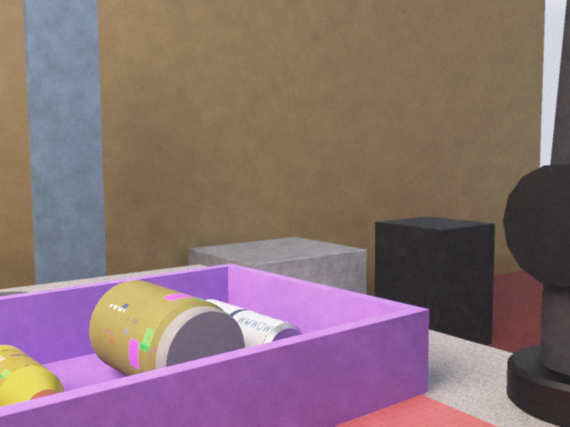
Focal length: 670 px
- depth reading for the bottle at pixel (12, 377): 19.7 in
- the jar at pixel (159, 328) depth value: 21.2 in
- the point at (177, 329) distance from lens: 20.8 in
